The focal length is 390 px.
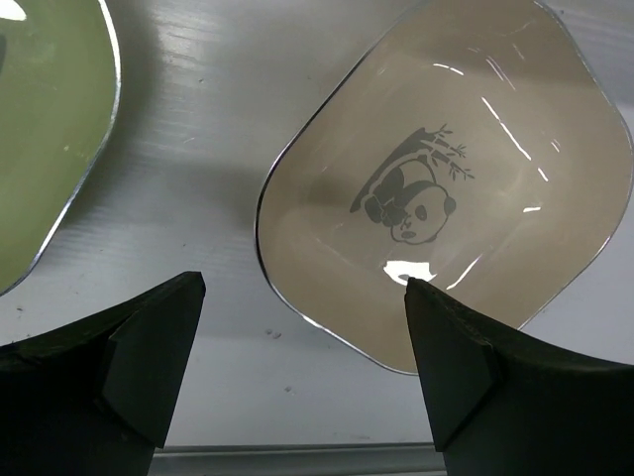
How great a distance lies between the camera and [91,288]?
176 mm

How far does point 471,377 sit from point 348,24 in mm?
134

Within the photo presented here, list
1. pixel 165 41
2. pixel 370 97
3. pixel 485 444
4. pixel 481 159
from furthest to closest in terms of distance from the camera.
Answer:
pixel 481 159, pixel 370 97, pixel 165 41, pixel 485 444

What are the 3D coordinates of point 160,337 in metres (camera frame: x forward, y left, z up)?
(0.113, 0.045, -0.028)

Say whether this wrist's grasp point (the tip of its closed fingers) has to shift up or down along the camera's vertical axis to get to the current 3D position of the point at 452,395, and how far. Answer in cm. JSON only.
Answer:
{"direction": "down", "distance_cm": 2.2}

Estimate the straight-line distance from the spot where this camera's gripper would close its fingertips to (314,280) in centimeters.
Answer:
4.5

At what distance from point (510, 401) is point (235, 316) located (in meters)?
0.147

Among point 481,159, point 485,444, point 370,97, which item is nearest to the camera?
point 485,444

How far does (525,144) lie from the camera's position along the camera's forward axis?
185mm

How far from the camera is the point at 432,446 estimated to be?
266 millimetres

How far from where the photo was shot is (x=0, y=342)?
0.179m

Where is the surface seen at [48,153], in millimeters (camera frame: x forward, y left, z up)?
(150, 105, 35)

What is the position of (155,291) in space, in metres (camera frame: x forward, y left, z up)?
(0.121, 0.051, -0.015)

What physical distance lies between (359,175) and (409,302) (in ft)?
0.210

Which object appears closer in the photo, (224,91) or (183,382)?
(224,91)

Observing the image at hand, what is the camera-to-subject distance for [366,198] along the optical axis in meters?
0.182

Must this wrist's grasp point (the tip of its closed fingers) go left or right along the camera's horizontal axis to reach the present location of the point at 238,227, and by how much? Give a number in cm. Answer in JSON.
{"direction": "left", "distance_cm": 3.0}

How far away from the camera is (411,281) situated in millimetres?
141

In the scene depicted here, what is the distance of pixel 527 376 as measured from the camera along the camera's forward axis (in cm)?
6.3

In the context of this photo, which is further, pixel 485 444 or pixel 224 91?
pixel 224 91

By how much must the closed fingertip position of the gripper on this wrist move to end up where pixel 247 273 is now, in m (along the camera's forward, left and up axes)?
(0.037, 0.027, 0.002)

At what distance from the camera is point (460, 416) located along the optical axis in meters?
0.092

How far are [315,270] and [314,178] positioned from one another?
0.046 meters

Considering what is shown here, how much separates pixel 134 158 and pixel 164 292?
0.068 meters

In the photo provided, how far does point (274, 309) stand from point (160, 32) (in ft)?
0.426

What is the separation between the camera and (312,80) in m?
0.157

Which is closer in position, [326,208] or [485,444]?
[485,444]
